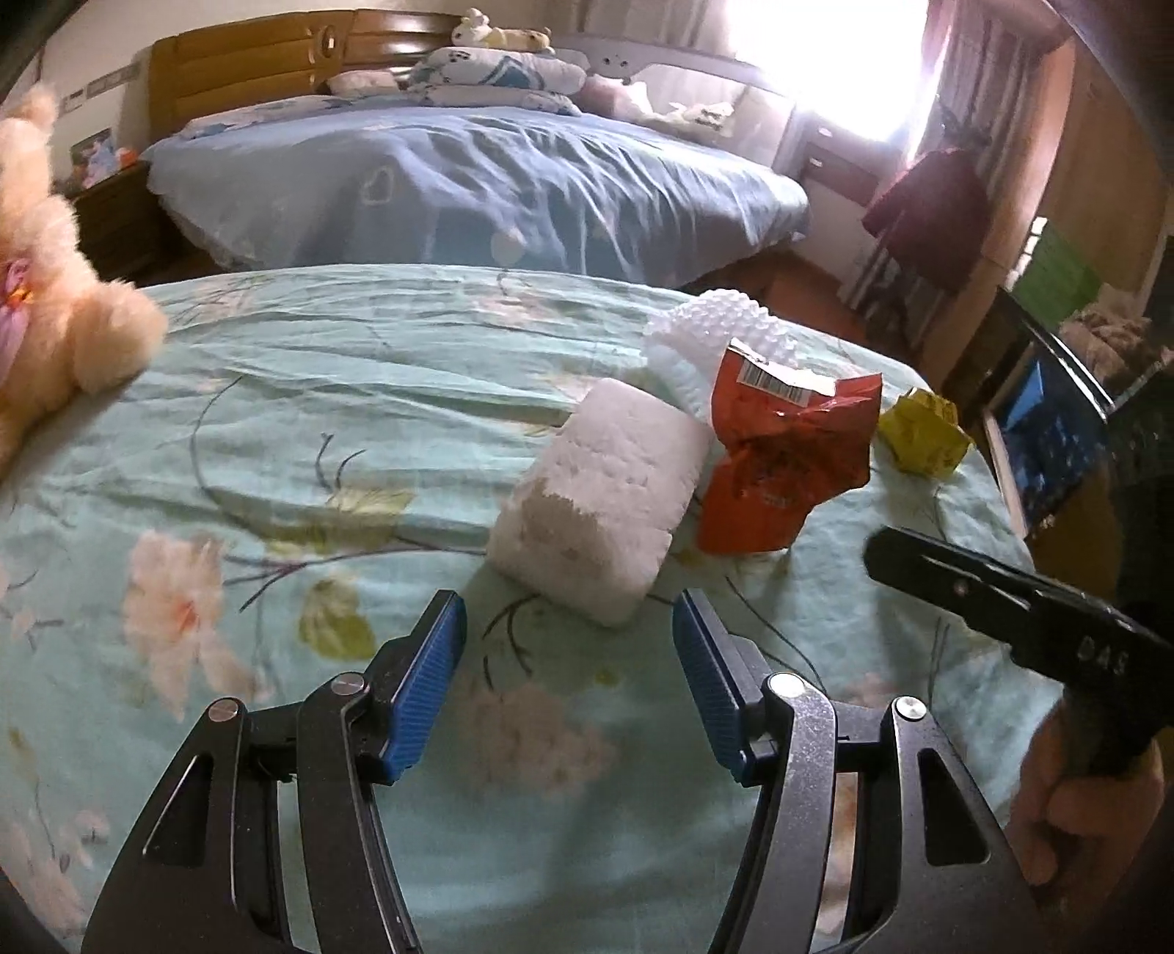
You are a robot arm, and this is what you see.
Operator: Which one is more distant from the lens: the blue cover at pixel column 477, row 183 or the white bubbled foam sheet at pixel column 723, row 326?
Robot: The blue cover is the farther one.
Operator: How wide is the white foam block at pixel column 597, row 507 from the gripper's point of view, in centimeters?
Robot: Just about 4.5 centimeters.
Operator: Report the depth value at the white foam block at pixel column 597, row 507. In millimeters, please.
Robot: Roughly 125 millimeters from the viewpoint.
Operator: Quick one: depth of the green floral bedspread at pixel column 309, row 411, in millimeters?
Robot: That's 165 millimeters.
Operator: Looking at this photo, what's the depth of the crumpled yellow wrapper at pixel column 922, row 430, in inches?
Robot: It's 7.7 inches away.
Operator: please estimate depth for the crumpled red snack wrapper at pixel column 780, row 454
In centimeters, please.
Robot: That's 15.1 centimeters.
